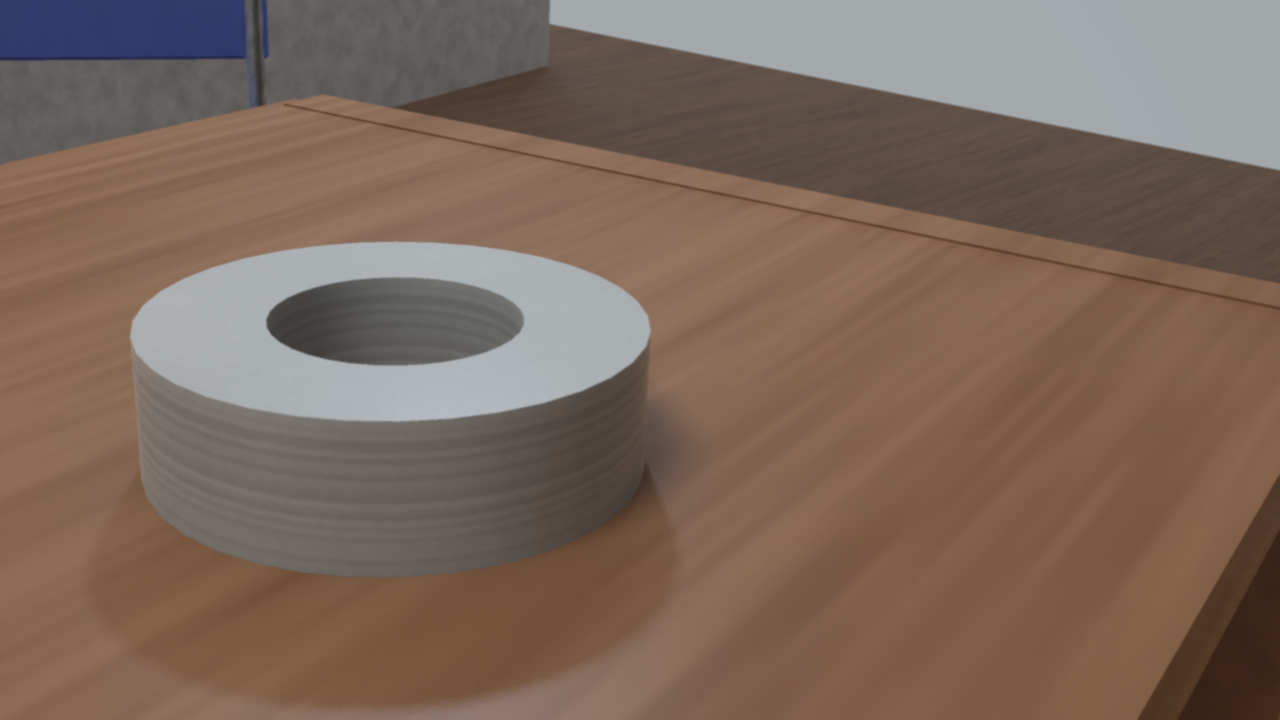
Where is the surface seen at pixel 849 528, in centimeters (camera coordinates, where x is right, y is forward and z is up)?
(2.5, 19.1, -2.0)

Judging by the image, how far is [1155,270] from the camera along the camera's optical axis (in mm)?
292

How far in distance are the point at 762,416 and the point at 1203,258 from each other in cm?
365.7

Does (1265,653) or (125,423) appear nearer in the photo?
(125,423)

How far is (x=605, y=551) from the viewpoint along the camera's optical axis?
0.183 m

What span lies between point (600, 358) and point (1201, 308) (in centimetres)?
13.5

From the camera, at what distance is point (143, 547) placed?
7.03 inches

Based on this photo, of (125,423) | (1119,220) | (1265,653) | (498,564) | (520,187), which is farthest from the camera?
(1119,220)

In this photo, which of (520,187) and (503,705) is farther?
(520,187)

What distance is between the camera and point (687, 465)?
0.205 m

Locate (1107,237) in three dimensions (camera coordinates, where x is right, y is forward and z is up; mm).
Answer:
(1120, 3761, 293)

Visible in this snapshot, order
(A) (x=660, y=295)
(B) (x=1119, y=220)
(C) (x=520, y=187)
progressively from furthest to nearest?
(B) (x=1119, y=220)
(C) (x=520, y=187)
(A) (x=660, y=295)

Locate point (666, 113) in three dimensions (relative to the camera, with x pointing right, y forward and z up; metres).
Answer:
(0.081, 4.798, 0.753)

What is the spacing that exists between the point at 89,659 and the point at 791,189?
20.8cm

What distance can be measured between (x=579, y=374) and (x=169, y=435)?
47 mm

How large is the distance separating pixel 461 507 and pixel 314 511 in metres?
0.016

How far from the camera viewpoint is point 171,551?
178 millimetres

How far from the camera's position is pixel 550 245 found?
0.955 ft

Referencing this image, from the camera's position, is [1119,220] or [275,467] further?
[1119,220]

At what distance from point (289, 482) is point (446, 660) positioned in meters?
0.028

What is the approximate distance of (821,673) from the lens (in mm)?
161

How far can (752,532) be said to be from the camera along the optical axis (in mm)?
189

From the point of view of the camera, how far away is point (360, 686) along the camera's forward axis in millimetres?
155
